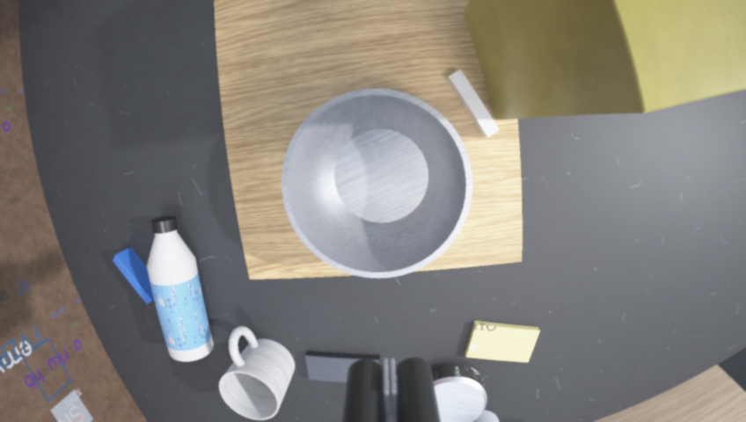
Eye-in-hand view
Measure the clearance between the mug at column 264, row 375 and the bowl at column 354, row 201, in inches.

5.8 in

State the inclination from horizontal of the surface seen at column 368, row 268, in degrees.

85 degrees

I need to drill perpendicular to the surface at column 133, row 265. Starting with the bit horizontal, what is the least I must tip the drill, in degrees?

0 degrees

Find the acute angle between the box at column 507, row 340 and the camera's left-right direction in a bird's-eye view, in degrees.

8 degrees

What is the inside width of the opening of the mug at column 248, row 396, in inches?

2.7 in

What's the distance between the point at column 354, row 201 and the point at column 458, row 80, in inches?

6.0 in

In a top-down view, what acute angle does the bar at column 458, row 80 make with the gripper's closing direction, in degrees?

59 degrees

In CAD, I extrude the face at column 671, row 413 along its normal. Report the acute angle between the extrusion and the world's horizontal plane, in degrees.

0 degrees

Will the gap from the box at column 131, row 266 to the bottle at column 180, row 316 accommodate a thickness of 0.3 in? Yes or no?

yes

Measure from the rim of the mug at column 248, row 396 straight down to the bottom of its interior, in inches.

2.6 in

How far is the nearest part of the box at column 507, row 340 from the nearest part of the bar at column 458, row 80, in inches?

7.8 in

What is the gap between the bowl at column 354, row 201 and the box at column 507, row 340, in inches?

4.7 in

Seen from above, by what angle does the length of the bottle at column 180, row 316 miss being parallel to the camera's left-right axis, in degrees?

88 degrees

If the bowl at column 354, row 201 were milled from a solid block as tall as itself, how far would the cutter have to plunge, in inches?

2.5 in

